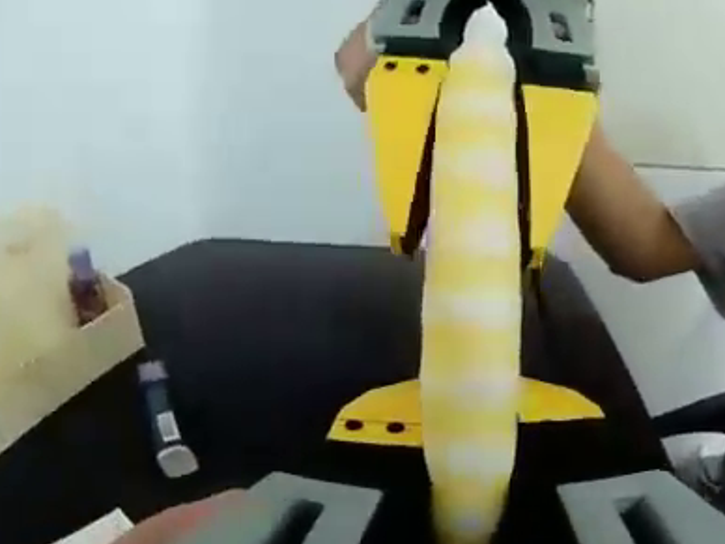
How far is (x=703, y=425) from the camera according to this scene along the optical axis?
15.90 inches

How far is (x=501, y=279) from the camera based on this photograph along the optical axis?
2.72 inches

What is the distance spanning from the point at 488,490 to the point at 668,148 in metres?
0.664

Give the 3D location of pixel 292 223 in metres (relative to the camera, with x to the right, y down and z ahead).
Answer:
(-0.131, -0.085, 0.723)

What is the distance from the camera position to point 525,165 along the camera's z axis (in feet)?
0.280

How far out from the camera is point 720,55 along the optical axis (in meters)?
0.381

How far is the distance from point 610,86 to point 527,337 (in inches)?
16.84

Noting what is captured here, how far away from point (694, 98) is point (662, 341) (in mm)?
454

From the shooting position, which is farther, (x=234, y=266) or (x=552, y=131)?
(x=234, y=266)

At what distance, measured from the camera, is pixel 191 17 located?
0.628 meters

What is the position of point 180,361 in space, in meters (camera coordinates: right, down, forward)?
(-0.185, 0.094, 0.361)

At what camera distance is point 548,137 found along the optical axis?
0.278 feet

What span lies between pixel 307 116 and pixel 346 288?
31.7 centimetres

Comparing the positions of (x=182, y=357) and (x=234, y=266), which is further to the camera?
(x=234, y=266)

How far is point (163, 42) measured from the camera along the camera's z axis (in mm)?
581

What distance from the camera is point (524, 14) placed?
11.1cm

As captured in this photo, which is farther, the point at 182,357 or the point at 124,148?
the point at 124,148
